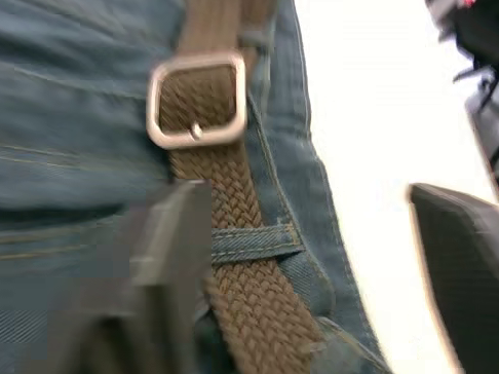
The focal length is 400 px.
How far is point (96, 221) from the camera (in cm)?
12.3
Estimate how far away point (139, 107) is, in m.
0.160
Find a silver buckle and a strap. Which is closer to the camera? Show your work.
Silver buckle: at (214, 136), depth ≈ 15.3 cm
Strap: at (269, 328), depth ≈ 11.9 cm
Comparison: 11.9 < 15.3
Answer: strap
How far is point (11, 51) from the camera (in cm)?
15.1
